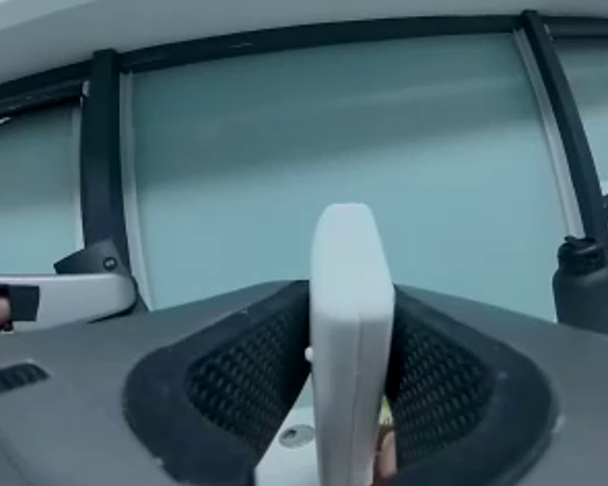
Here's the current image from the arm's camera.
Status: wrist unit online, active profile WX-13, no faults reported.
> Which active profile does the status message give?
Profile WX-13
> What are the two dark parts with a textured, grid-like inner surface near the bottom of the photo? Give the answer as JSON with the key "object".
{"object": "gripper fingers"}
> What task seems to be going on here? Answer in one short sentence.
A gripper is holding a slim white object upright between its jaws.
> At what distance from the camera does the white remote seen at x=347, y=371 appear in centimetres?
In camera coordinates, the white remote seen at x=347, y=371 has a depth of 10.3 cm.
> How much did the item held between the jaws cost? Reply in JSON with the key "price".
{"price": "can't tell from the photo"}
